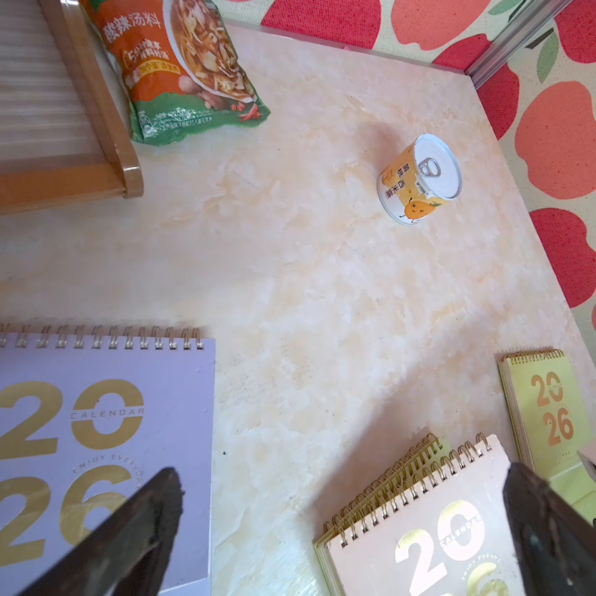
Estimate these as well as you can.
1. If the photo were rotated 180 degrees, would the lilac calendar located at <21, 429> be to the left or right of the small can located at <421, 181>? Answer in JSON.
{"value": "right"}
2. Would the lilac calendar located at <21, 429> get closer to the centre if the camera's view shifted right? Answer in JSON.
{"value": "no"}
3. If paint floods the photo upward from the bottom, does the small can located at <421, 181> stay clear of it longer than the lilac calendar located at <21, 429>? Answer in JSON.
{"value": "yes"}
